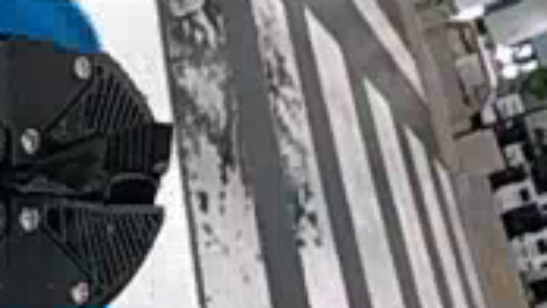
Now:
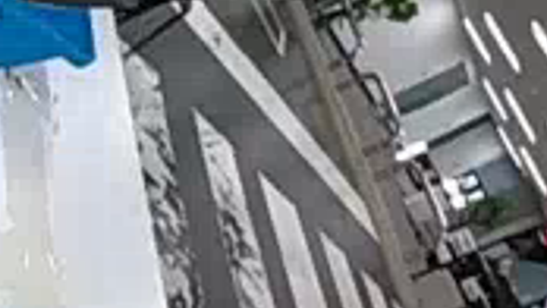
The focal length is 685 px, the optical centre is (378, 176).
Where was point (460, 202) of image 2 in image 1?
[512, 72]
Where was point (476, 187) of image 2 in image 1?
[529, 57]
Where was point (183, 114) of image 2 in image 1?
out of view
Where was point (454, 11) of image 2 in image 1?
out of view
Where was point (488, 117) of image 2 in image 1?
out of view
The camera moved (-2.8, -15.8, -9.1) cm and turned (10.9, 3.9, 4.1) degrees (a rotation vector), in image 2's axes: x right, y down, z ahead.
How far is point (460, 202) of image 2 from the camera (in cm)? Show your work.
Match in image 1: (512, 72)
Lens distortion: small
Without the rotation = (512, 72) rotated by (-10.9, -3.9, -4.1) degrees = (460, 196)
Parallax in y = 196 − 202 = -6 px, too small to triangulate
Depth ≈ 866.9 cm
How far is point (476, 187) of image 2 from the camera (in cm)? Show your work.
Match in image 1: (529, 57)
Lens distortion: small
Without the rotation = (529, 57) rotated by (-10.9, -3.9, -4.1) degrees = (475, 181)
Parallax in y = 181 − 187 = -6 px, too small to triangulate
Depth ≈ 875.0 cm
